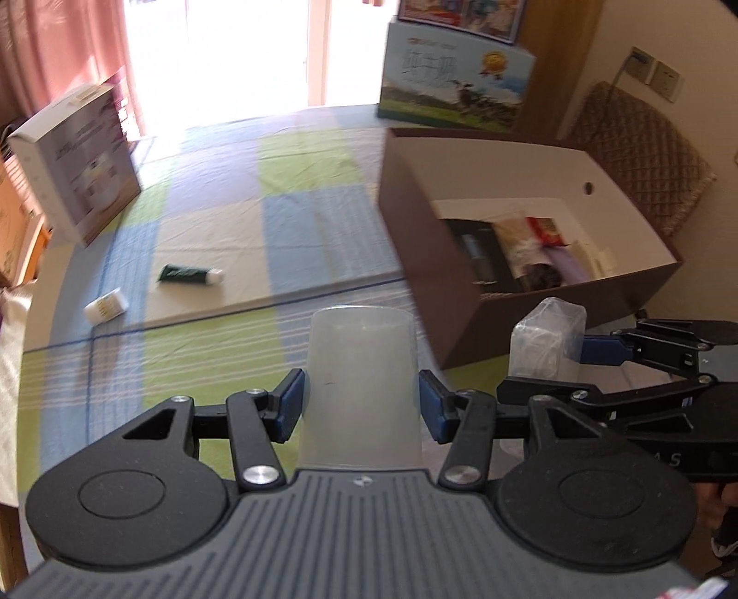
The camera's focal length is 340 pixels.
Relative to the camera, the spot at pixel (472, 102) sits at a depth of 519 millimeters.
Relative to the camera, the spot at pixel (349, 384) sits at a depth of 133 millimeters.
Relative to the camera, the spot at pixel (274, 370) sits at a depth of 287 millimeters.
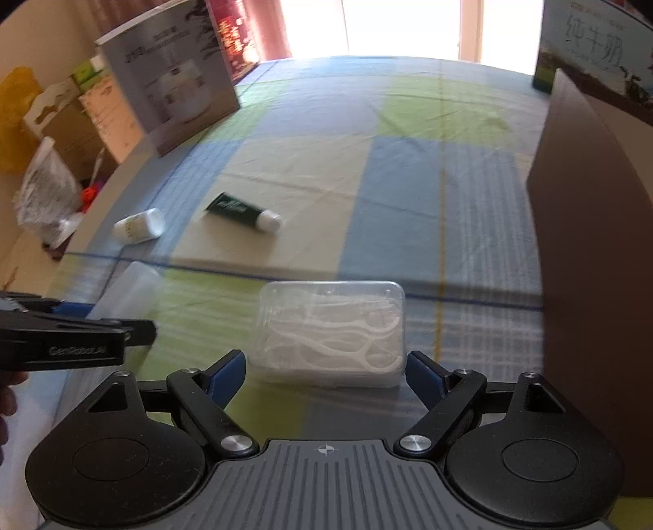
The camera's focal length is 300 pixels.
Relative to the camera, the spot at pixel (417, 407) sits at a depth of 145 millimeters.
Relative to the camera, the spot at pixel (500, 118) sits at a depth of 262 millimeters.
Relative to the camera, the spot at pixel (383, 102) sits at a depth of 297 millimeters.
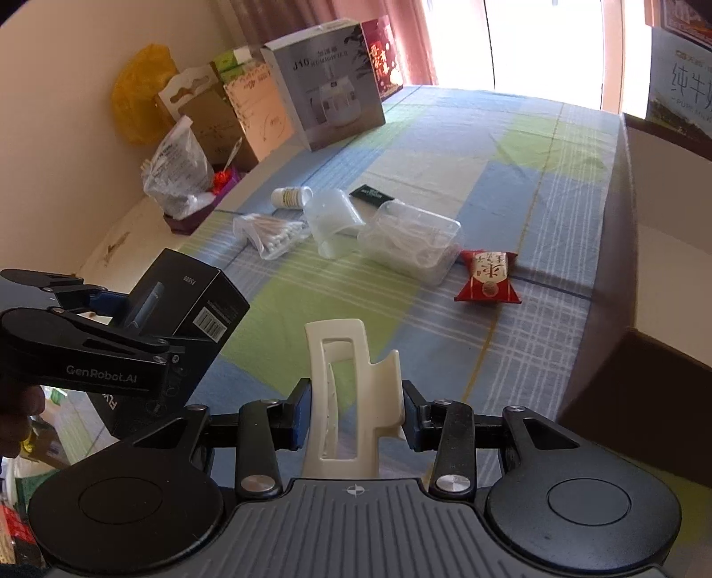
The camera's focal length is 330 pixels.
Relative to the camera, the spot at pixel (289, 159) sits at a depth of 452 millimeters.
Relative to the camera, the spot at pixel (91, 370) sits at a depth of 106 millimeters.
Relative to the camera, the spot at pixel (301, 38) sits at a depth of 319 millimeters.
